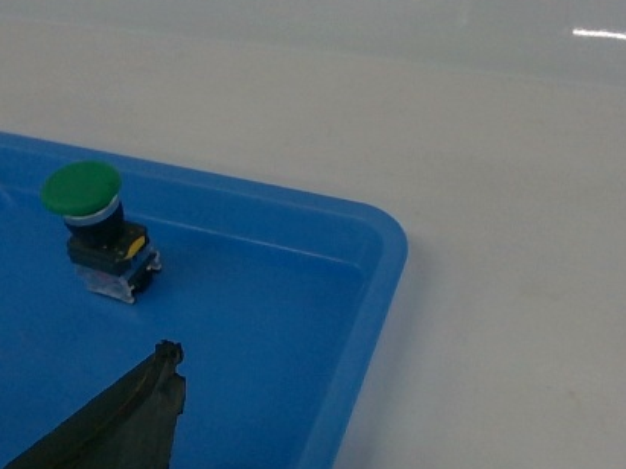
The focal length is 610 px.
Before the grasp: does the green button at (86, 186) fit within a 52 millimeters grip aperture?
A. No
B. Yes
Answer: B
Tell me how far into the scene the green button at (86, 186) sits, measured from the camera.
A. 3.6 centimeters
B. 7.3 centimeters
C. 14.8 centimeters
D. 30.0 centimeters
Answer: D
